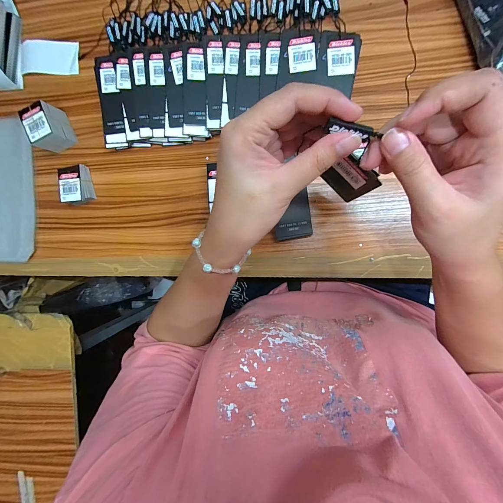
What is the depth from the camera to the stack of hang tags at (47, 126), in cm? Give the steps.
Edge pixels: (36, 101), (59, 152)
Real size parallel to the image plane ≈ 8.4 cm
Size in pixels = √((59 - 36)² + (152 - 101)²) = 56 px
Focal length ≈ 270 px
Distance = focal length · real size / size in pixels = 270 · 8.4 / 56 = 40.5 cm
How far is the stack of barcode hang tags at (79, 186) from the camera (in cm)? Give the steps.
Edge pixels: (77, 164), (77, 203)
Real size parallel to the image plane ≈ 6.0 cm
Size in pixels = 203 - 164 = 39 px
Distance = focal length · real size / size in pixels = 270 · 6.0 / 39 = 41.5 cm
